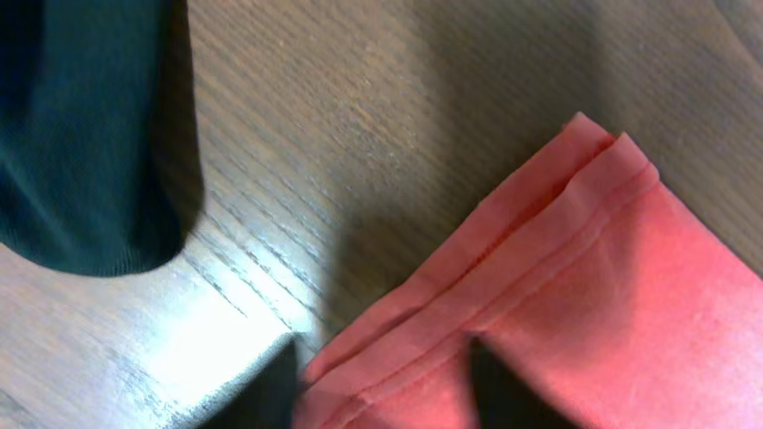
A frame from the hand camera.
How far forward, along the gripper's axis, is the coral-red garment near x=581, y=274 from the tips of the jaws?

4.0 centimeters

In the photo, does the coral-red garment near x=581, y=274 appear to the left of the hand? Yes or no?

No

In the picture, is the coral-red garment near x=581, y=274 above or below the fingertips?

Above

